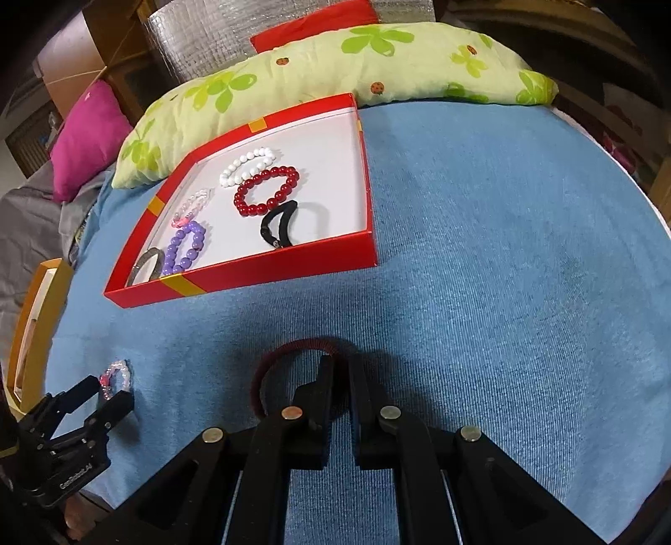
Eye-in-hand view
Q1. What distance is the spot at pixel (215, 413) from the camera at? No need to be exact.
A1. 13 centimetres.

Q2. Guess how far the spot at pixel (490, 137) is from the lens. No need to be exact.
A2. 21 centimetres.

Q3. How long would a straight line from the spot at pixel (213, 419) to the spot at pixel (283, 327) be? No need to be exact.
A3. 7 centimetres.

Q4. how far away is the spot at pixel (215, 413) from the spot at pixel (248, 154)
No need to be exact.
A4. 27 centimetres.

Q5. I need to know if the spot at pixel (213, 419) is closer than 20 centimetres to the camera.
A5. Yep.

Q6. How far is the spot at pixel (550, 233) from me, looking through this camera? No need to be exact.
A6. 13 centimetres.

